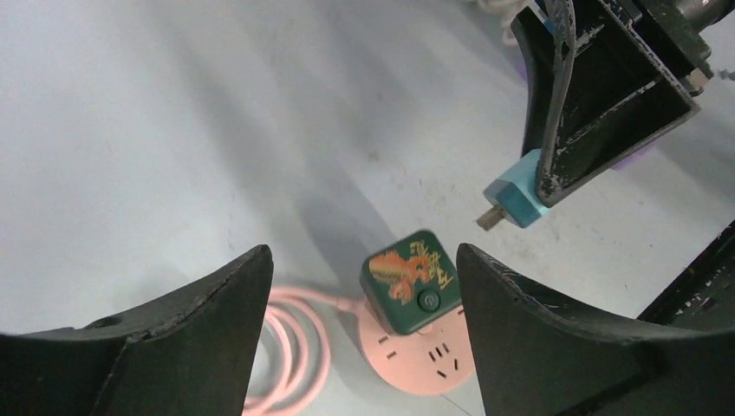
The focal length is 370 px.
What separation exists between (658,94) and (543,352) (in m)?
0.172

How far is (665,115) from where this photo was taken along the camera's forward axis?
18.0cm

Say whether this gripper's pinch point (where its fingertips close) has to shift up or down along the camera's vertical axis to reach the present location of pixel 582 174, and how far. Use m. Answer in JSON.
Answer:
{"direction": "up", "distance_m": 0.036}

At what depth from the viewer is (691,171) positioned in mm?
400

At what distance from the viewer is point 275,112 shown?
0.374 m

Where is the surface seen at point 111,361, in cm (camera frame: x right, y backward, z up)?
(-3.9, -5.5, -2.3)

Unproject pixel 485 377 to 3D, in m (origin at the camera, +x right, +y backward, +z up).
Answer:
(0.034, -0.109, -0.050)

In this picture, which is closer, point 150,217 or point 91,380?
point 91,380

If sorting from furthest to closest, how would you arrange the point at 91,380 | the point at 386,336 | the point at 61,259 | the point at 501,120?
the point at 501,120
the point at 61,259
the point at 386,336
the point at 91,380

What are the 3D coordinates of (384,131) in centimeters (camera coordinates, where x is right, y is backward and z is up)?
(1.4, -37.9, 7.9)

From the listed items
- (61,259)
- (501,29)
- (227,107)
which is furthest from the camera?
(501,29)

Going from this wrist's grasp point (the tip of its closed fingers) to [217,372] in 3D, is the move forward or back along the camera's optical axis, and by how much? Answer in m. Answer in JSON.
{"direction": "back", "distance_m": 0.057}

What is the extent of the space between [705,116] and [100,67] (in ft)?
2.182

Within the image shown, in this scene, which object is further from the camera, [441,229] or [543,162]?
[441,229]

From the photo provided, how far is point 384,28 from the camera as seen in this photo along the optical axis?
42.5cm

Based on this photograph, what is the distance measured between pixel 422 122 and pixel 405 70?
0.221 ft

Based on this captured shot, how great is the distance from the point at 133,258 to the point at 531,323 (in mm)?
334

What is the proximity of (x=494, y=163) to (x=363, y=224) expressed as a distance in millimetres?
150

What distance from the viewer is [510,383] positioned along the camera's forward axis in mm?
91

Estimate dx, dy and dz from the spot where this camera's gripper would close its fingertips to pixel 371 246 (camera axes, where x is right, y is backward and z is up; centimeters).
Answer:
(0.4, -18.8, -1.6)

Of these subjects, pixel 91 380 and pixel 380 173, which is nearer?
pixel 91 380

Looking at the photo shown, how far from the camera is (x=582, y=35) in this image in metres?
0.182

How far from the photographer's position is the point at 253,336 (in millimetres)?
121

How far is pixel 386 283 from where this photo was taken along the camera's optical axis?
9.47 inches

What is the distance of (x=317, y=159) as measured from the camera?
1.187 ft

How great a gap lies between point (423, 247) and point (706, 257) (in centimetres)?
32.2

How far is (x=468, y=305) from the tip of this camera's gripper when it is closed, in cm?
4.5
